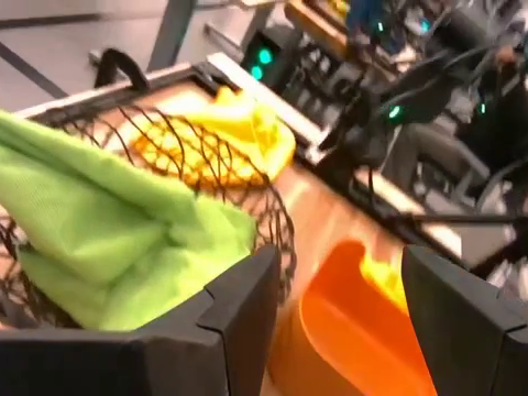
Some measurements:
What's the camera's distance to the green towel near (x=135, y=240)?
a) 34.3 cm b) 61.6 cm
a) 34.3 cm
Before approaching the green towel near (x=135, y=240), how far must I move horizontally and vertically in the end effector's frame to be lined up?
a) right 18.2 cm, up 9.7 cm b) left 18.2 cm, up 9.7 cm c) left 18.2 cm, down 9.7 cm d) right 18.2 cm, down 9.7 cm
c) left 18.2 cm, down 9.7 cm
